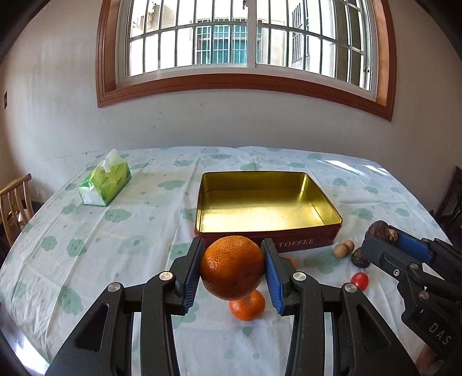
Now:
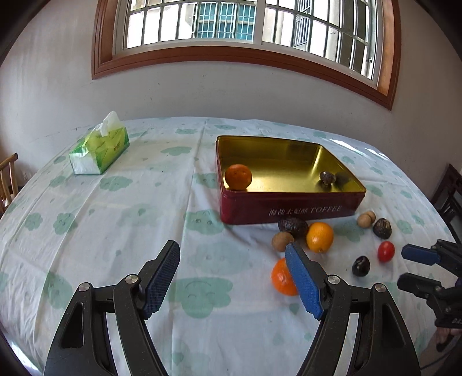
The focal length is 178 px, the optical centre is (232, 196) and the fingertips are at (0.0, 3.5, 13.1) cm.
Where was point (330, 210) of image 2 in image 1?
[301, 244]
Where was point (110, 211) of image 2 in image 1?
[112, 240]
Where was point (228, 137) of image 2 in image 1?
[213, 173]
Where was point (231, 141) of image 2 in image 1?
[216, 177]
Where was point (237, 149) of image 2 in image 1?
[222, 183]
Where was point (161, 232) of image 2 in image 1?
[150, 260]
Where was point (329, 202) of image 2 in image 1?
[299, 236]
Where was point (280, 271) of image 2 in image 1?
[235, 303]
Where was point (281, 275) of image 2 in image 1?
[236, 306]
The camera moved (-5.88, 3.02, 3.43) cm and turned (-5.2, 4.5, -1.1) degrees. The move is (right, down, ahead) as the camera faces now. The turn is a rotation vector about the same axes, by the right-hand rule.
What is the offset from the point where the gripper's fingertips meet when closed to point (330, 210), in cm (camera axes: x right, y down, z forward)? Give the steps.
Same point in image 1: (301, 244)
Lens distortion: too large to triangulate
Estimated depth ≈ 23.3 cm
Right of the camera ≈ 14.5 cm
Down from the camera ≈ 2.2 cm
From the fingertips = (right, down, depth) − fingertips = (14.5, 2.2, 23.3) − (0.0, 3.5, 13.1) = (14.5, -1.3, 10.2) cm
Is that point where the fingertips would close? no
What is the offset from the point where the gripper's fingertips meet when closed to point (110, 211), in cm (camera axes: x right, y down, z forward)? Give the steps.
Same point in image 1: (112, 240)
Lens distortion: too large to triangulate
Estimated depth ≈ 21.5 cm
Right of the camera ≈ -17.8 cm
Down from the camera ≈ 2.3 cm
From the fingertips = (right, down, depth) − fingertips = (-17.8, 2.3, 21.5) − (0.0, 3.5, 13.1) = (-17.8, -1.2, 8.4) cm
Is that point where the fingertips would close? no
